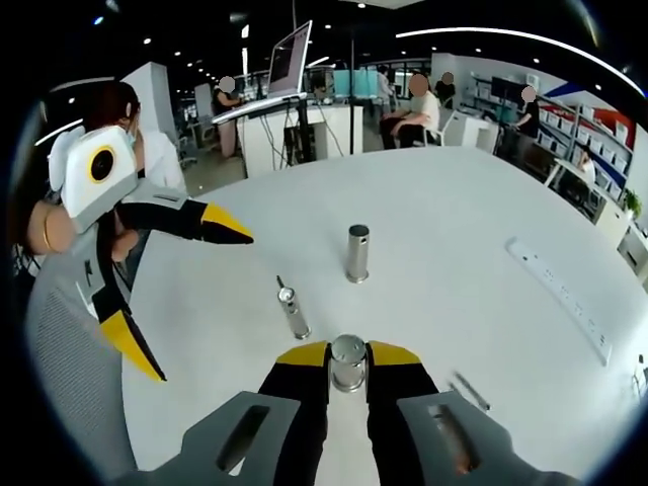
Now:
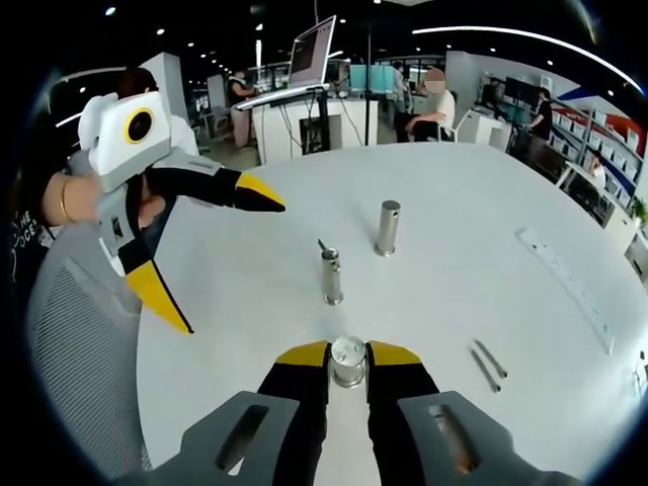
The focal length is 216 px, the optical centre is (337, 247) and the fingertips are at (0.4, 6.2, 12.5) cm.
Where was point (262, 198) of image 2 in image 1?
[229, 231]
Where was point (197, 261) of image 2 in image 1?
[172, 293]
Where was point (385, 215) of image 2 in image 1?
[353, 241]
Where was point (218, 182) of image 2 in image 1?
[184, 216]
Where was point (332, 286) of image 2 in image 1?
[295, 324]
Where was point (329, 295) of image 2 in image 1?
[295, 330]
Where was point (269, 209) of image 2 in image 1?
[238, 241]
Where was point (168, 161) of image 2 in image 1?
[136, 195]
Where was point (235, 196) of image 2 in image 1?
[202, 230]
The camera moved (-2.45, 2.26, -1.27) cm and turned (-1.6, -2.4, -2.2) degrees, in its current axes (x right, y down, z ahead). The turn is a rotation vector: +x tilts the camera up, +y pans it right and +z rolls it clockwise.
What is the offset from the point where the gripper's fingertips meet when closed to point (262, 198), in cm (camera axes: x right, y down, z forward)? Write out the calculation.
In image 1: (229, 231)
Lens distortion: too large to triangulate
Depth by eye: about 16.7 cm
Right of the camera: about -6.1 cm
Down from the camera: about -4.0 cm
From the fingertips = (right, down, depth) - fingertips = (-6.1, -4.0, 16.7) - (0.4, 6.2, 12.5) = (-6.5, -10.2, 4.2) cm
Would the fingertips close on that exact spot? no
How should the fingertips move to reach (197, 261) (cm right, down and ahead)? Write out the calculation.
In image 1: (172, 293)
Lens distortion: too large to triangulate
Depth by eye: about 24.9 cm
Right of the camera: about -19.0 cm
Down from the camera: about 1.9 cm
From the fingertips = (right, down, depth) - fingertips = (-19.0, 1.9, 24.9) - (0.4, 6.2, 12.5) = (-19.4, -4.3, 12.4) cm
Would the fingertips close on that exact spot? no
